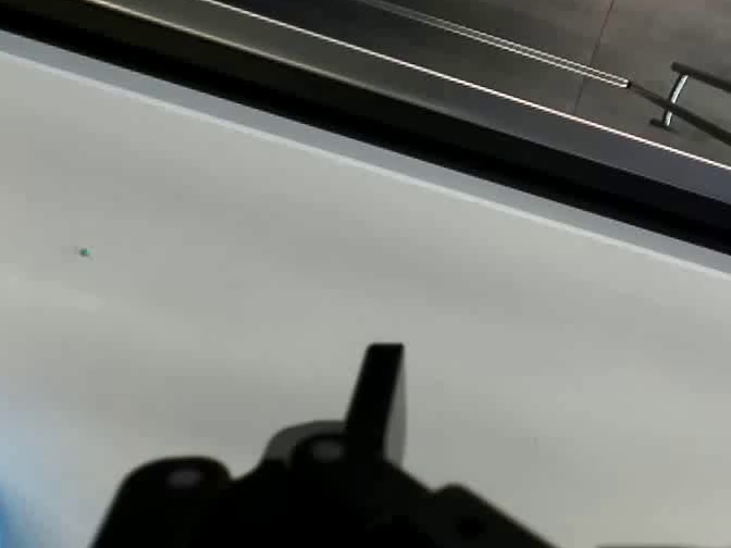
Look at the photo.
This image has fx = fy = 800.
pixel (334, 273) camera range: 386 mm
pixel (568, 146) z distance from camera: 409 mm
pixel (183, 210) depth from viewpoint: 382 mm
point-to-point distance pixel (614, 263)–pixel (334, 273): 134 mm
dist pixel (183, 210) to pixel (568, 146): 194 mm
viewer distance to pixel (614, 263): 374 mm
